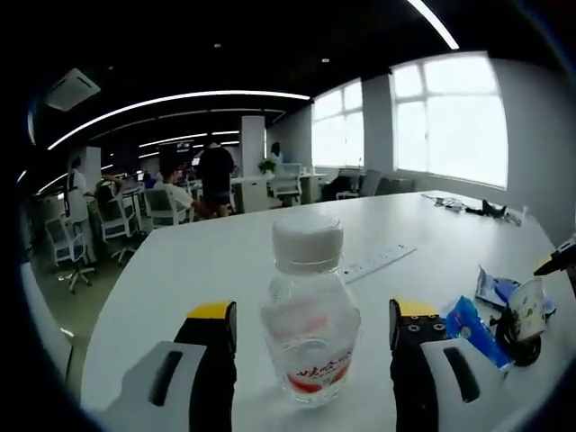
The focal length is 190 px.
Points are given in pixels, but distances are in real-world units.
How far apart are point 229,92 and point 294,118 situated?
2373mm

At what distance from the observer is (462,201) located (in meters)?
1.107

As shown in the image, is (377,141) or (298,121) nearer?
(377,141)

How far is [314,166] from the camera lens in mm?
4455

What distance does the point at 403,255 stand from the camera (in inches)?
16.39

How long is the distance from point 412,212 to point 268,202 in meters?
2.515

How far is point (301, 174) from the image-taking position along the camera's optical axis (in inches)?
130.95

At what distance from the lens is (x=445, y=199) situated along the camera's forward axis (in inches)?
40.26

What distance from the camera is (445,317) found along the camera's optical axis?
207 mm

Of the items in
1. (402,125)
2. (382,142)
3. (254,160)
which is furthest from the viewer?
(254,160)

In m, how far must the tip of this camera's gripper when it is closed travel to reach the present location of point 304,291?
0.055

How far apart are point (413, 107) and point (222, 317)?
9.974 feet

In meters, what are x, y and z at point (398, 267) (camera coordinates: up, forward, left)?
(-0.096, 0.366, -0.193)

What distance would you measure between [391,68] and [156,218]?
394.8cm

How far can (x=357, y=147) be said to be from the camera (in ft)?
10.562

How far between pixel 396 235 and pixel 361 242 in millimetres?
132

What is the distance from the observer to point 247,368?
0.162 meters

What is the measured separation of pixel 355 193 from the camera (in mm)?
2337

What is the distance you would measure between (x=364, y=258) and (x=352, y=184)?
2288 mm

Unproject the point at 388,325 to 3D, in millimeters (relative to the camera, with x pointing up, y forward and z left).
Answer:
(-143, 220, -113)

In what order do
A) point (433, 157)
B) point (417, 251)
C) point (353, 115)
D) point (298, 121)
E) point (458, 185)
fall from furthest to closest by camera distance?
point (298, 121) → point (353, 115) → point (433, 157) → point (458, 185) → point (417, 251)

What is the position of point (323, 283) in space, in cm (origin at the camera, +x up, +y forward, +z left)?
(-2.5, 7.5, -0.7)

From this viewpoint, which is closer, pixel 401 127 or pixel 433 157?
pixel 433 157

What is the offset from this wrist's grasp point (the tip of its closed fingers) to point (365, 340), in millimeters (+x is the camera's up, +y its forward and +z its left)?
(-100, 77, -77)

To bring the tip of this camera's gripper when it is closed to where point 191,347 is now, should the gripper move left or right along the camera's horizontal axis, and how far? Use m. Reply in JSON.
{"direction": "left", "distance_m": 0.047}

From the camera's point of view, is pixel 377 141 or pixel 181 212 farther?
pixel 377 141

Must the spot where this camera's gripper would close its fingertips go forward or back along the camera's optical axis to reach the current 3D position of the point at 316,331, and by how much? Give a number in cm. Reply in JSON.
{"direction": "back", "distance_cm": 4.7}
